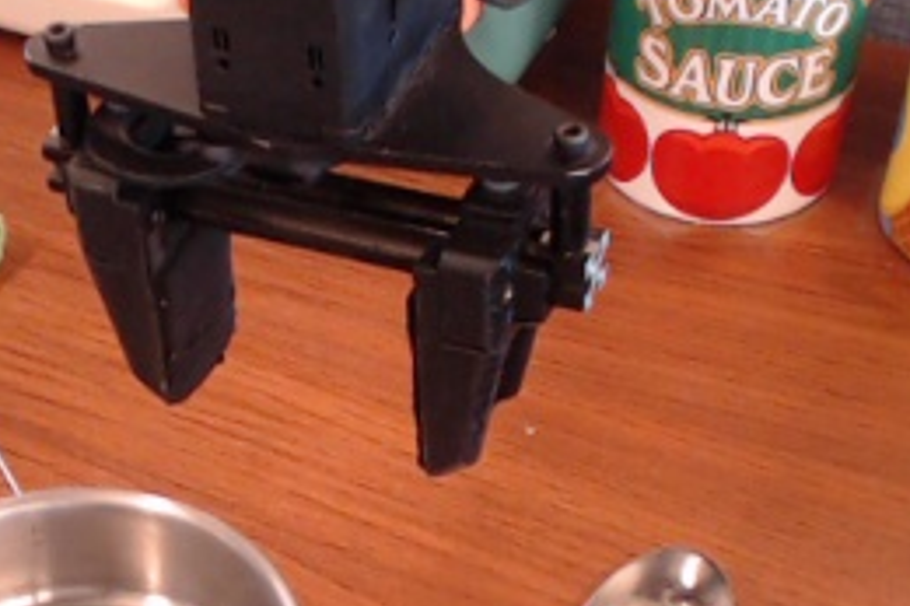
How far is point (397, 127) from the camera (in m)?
0.34
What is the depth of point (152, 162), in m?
0.36
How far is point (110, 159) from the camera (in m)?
0.36
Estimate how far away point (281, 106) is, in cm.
33.3
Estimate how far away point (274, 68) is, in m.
0.33
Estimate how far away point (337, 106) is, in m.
0.33
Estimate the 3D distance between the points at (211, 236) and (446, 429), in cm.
6.0
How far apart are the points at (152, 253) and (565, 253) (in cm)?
7.4
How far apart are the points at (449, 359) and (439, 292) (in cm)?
1.4
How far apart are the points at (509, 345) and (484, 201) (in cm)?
2.4
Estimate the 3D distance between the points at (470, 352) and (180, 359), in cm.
6.5
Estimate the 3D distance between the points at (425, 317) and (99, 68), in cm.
6.9
